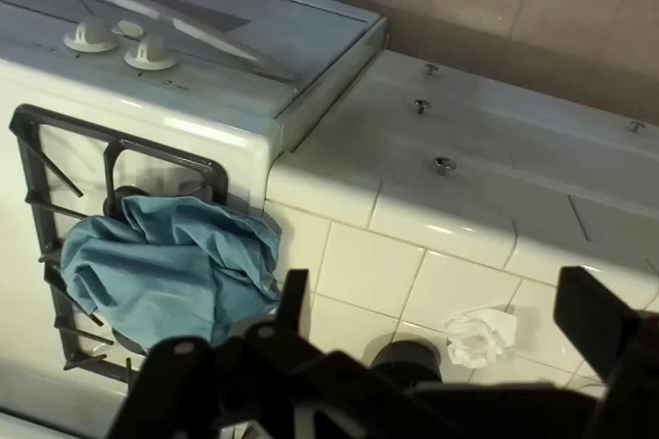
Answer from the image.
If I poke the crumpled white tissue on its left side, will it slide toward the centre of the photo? No
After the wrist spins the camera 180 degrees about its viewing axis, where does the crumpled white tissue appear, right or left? Left
